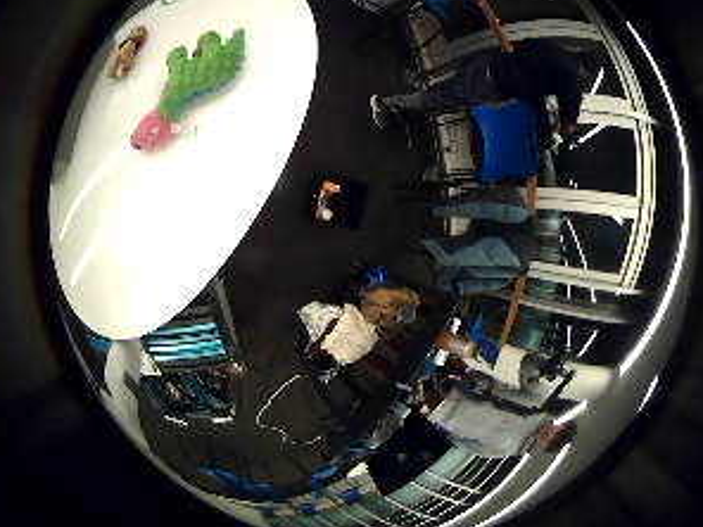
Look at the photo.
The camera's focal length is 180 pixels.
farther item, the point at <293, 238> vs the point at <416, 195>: the point at <416, 195>
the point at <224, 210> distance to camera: 260 mm
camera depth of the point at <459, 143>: 1574 mm
